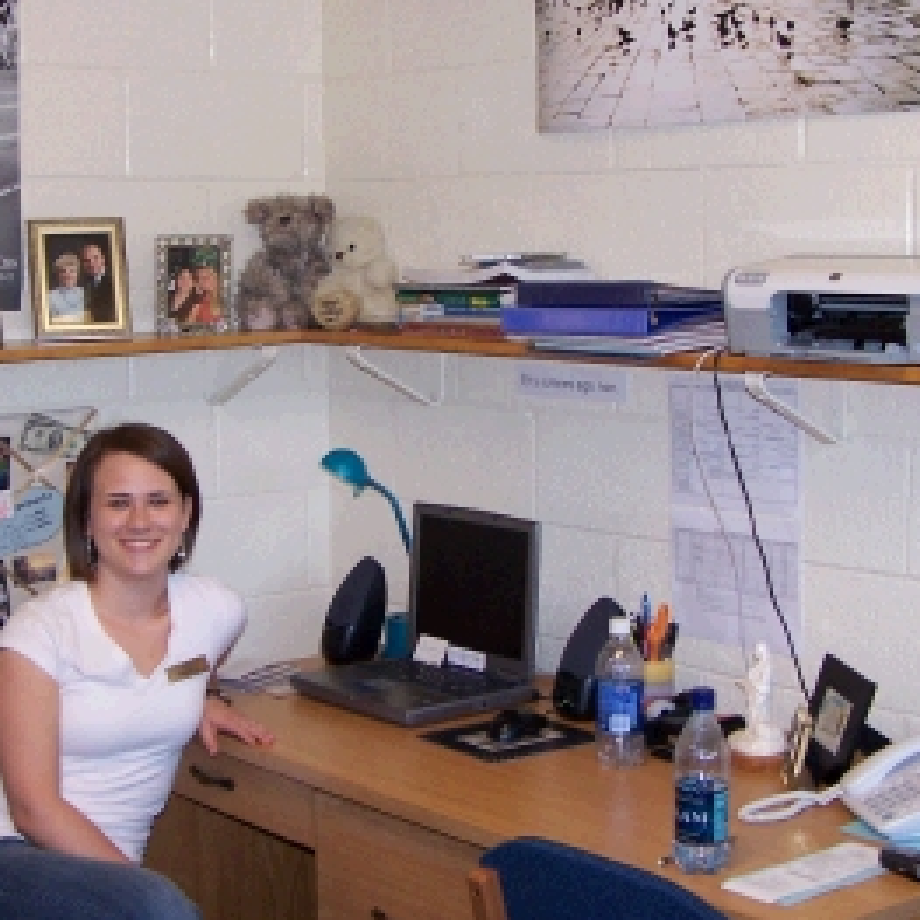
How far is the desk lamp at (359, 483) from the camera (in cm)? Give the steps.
Edge pixels: (322, 456), (411, 545)
Actual size ≈ 24.0 cm
Size in the image = √((411 - 322)² + (545 - 456)²) = 126 px
Focal length ≈ 1920 px
Distance from the camera = focal length · actual size / size in the image = 1920 · 24.0 / 126 = 365.7 cm
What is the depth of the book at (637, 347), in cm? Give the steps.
Edge pixels: (533, 349), (724, 328)
Actual size ≈ 29.1 cm
Size in the image = √((724 - 533)² + (349 - 328)²) = 192 px
Distance from the camera = focal length · actual size / size in the image = 1920 · 29.1 / 192 = 291.0 cm
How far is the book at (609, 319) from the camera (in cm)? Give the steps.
Edge pixels: (501, 314), (717, 316)
Actual size ≈ 33.1 cm
Size in the image = √((717 - 501)² + (316 - 314)²) = 216 px
Distance from the camera = focal length · actual size / size in the image = 1920 · 33.1 / 216 = 294.2 cm
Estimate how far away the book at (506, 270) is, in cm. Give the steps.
Edge pixels: (398, 274), (585, 263)
Actual size ≈ 31.8 cm
Size in the image = √((585 - 398)² + (274 - 263)²) = 187 px
Distance from the camera = focal length · actual size / size in the image = 1920 · 31.8 / 187 = 326.5 cm
